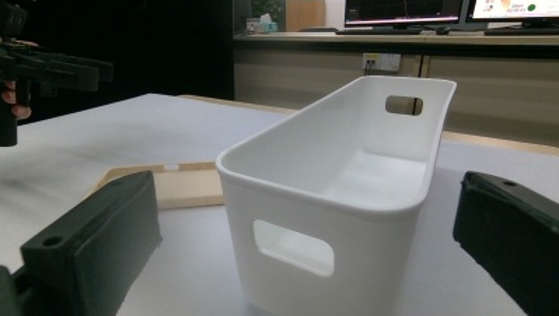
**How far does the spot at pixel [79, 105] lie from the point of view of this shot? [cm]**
138.0 centimetres

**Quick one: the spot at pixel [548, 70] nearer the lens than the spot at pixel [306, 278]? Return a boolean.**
false

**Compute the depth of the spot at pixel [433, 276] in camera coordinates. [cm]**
21.1 centimetres

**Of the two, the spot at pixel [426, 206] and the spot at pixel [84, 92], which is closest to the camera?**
the spot at pixel [426, 206]

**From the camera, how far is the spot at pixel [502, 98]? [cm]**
127.7 centimetres

